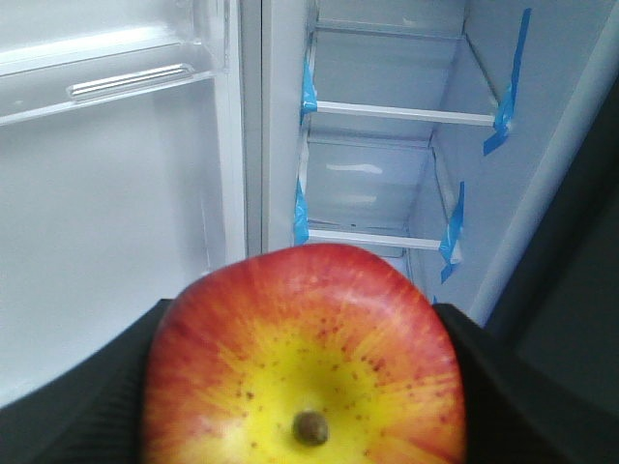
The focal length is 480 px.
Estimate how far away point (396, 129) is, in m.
1.091
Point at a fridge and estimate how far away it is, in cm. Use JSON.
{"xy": [186, 137], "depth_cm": 44.1}
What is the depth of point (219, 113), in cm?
41.0
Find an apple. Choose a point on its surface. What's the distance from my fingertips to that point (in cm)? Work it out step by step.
Where the fingertips would meet: at (309, 336), depth ≈ 12.0 cm
Apple: at (304, 353), depth ≈ 8.8 cm
Forward = object depth - fingertip depth = 8.8 - 12.0 = -3.2 cm
Right of the fingertips ≈ -0.1 cm
Down from the fingertips ≈ -0.5 cm
Straight-line distance = √(forward² + right² + down²) = √((-3.2)² + (-0.1)² + (-0.5)²) = 3.2 cm
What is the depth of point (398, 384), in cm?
8.4
